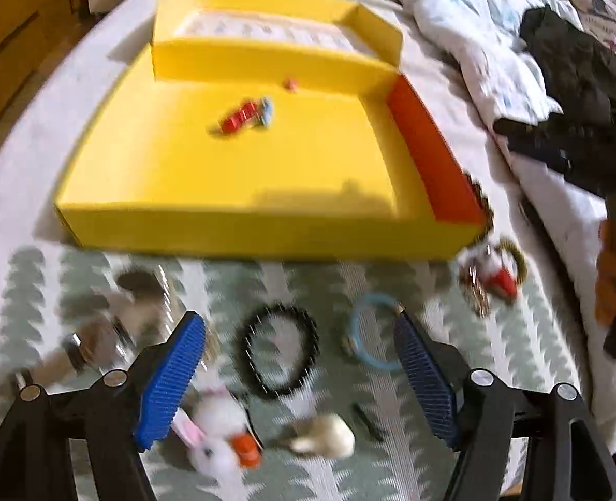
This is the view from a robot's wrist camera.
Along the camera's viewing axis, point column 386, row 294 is 25.8 centimetres out.
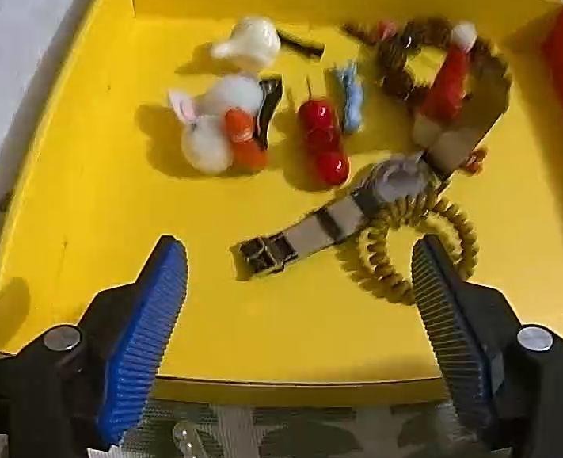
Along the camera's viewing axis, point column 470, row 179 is 26.9 centimetres out.
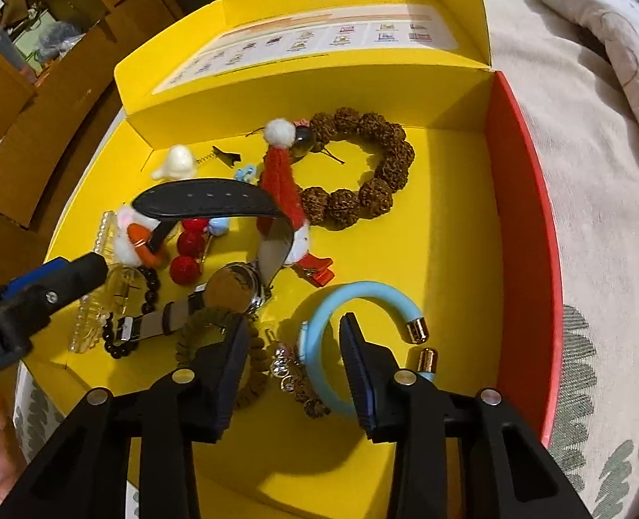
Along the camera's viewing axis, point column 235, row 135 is 23.5 centimetres out.
